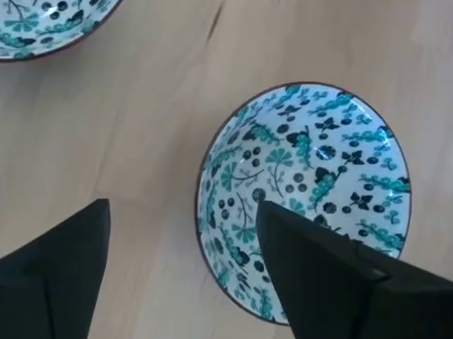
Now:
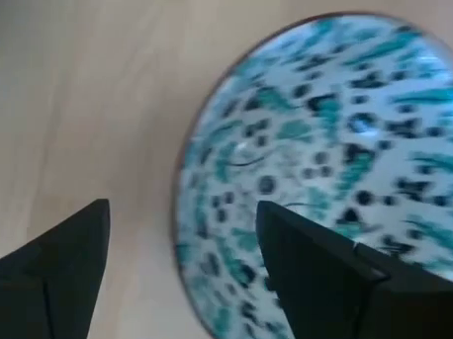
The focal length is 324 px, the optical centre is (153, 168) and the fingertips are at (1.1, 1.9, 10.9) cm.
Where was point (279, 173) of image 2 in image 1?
[267, 187]
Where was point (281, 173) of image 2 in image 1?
[269, 187]
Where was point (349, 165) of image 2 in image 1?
[318, 183]
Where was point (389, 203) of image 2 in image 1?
[345, 211]
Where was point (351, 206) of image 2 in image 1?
[320, 213]
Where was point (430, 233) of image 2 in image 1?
[372, 232]
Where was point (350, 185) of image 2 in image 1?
[319, 198]
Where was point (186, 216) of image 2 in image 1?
[202, 210]
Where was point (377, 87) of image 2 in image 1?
[332, 128]
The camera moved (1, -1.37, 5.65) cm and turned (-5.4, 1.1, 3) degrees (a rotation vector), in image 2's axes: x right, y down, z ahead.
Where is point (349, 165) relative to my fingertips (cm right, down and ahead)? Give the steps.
In image 1: (318, 183)
Lens distortion: small
Corrected for the turn = (318, 183) rotated by (5.4, -1.1, -3) degrees = (310, 144)
Disparity in x = 310 − 349 = -39 px
Pixels from centre = 310 − 153 = 157 px
Depth = (focal length × move right − pixels from centre × move ahead) / disparity = (324 × 1 − 157 × 5.65) / (-39) = (324 − 887.05) / (-39) = -563.05 / (-39) = 14.4 cm
Right of the camera = (x − centre x) × depth / focal length = (349 − 153) × 14.4 / 324 = 8.7 cm
Down from the camera = (y − centre y) × depth / focal length = (165 − 168) × 14.4 / 324 = -0.1 cm
From the fingertips = (right, down, depth) − fingertips = (8.7, -0.1, 14.4) − (1.1, 1.9, 10.9) = (7.6, -2.0, 3.5) cm
Would closing now pinch that exact spot? no
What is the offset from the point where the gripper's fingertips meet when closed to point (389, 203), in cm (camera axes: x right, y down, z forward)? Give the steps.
In image 1: (345, 211)
Lens distortion: small
Corrected for the turn = (345, 211) rotated by (5.4, -1.1, -3) degrees = (337, 170)
Disparity in x = 337 − 389 = -52 px
Pixels from centre = 337 − 153 = 184 px
Depth = (focal length × move right − pixels from centre × move ahead) / disparity = (324 × 1 − 184 × 5.65) / (-52) = (324 − 1039.6) / (-52) = -715.6 / (-52) = 13.8 cm
Right of the camera = (x − centre x) × depth / focal length = (389 − 153) × 13.8 / 324 = 10.1 cm
Down from the camera = (y − centre y) × depth / focal length = (203 − 168) × 13.8 / 324 = 1.5 cm
From the fingertips = (right, down, depth) − fingertips = (10.1, 1.5, 13.8) − (1.1, 1.9, 10.9) = (9.0, -0.4, 2.9) cm
Would closing now pinch that exact spot? no
